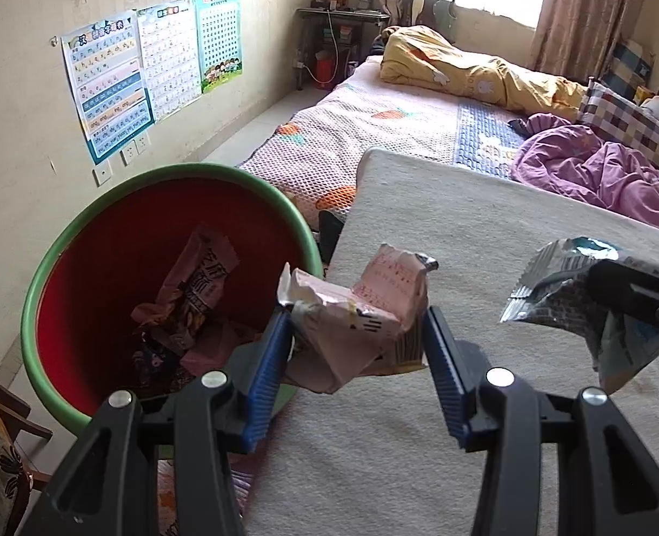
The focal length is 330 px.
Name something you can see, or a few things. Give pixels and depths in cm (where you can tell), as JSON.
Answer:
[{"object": "bed", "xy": [404, 119], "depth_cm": 122.8}, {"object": "crumpled pink carton", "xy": [360, 318], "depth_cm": 10.4}, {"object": "table", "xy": [496, 227], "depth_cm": 33.4}, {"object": "basin", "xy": [57, 264]}]

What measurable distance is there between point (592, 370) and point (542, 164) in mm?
989

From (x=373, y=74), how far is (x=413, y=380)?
70.36 inches

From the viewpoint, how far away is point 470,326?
0.838ft

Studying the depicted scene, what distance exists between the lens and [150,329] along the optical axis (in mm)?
307

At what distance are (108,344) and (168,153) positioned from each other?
1580 mm

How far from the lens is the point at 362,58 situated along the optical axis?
2468 mm

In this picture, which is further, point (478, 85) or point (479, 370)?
point (478, 85)

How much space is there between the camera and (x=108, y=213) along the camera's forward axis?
0.257 m

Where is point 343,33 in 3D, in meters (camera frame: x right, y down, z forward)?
(0.081, -1.972, 2.307)

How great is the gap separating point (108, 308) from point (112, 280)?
3.0cm

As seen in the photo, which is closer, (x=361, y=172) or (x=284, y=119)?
(x=361, y=172)

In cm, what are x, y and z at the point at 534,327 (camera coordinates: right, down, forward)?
(18.1, 5.9, 25.3)

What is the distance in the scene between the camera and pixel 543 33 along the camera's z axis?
5.675 ft

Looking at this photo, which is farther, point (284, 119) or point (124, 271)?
point (284, 119)

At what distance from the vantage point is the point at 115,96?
108.1 centimetres

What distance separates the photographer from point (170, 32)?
1.174 metres

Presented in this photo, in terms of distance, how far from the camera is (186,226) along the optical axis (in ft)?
1.006
